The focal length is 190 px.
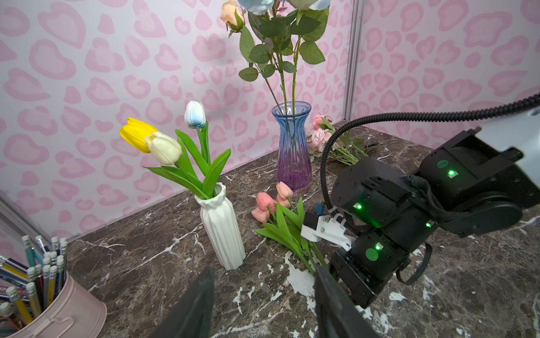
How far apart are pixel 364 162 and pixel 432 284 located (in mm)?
279

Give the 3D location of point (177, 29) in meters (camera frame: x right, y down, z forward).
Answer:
(-0.231, -0.344, 0.502)

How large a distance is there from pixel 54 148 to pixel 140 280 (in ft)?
1.235

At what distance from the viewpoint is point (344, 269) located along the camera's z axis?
25.8 cm

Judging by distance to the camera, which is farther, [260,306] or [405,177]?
[260,306]

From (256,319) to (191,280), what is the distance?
156 millimetres

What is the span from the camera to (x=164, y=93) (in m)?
0.541

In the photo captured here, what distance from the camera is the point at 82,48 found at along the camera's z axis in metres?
0.428

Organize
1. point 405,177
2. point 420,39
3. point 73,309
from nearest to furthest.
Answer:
point 405,177 < point 73,309 < point 420,39

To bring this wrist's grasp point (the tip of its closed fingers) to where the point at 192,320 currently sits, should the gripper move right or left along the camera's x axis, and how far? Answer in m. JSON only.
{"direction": "left", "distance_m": 0.025}

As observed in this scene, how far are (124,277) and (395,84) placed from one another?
102.2 centimetres

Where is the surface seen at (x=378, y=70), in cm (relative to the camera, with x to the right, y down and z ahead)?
(46.1, -36.8, 75.8)

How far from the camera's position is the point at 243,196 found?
1.908 feet

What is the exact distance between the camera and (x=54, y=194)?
50.5 cm

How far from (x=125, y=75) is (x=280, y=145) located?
1.429 feet

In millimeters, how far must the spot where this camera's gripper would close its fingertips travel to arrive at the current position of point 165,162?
198

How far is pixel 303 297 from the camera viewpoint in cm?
34.2

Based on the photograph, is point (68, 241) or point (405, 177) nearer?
point (405, 177)

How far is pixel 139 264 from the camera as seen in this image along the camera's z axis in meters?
0.442

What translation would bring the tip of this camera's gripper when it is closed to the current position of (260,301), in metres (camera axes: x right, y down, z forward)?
(-0.006, 0.178, 0.252)

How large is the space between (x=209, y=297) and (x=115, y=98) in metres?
0.591

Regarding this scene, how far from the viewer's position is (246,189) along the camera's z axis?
605 mm

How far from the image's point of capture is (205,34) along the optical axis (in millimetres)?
537

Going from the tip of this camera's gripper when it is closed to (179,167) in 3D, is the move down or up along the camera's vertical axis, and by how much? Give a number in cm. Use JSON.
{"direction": "up", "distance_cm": 5.2}

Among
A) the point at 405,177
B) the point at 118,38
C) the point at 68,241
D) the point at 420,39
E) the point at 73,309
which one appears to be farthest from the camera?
the point at 420,39

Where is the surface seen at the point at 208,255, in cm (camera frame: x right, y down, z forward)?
(-12.7, 18.8, 43.7)

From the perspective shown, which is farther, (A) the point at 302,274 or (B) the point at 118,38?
(B) the point at 118,38
